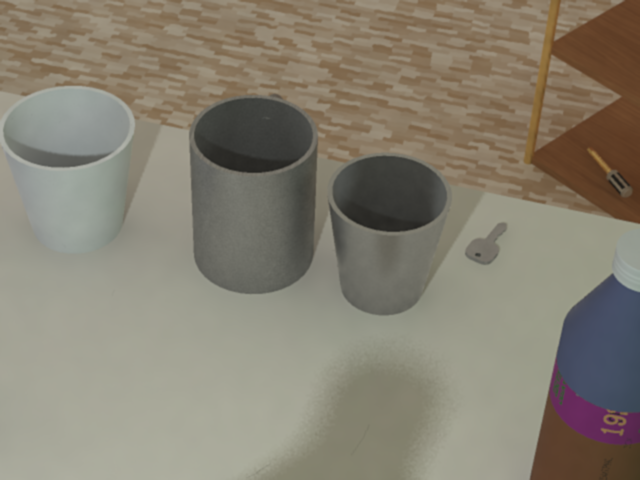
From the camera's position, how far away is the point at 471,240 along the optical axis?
95.4 centimetres

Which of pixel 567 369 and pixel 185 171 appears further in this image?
pixel 185 171

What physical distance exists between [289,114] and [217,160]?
59mm

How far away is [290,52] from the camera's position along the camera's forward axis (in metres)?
2.323

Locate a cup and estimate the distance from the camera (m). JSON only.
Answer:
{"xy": [386, 205], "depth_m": 0.912}

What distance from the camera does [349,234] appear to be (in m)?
0.853

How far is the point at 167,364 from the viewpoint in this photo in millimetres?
866

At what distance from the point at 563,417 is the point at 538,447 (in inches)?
1.88

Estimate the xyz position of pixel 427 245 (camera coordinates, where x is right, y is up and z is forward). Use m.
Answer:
(0.064, -0.003, 0.859)

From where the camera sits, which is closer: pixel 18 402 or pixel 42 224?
pixel 18 402

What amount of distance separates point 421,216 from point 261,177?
4.61 inches

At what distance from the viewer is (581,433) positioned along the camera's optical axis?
71.7cm

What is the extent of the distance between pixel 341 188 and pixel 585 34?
121.4cm

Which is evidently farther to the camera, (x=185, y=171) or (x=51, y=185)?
(x=185, y=171)

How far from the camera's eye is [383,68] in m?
2.300

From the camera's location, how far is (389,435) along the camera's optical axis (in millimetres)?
831

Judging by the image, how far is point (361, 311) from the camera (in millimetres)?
903

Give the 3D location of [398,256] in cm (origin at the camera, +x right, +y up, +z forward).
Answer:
(4.7, -1.0, 85.5)
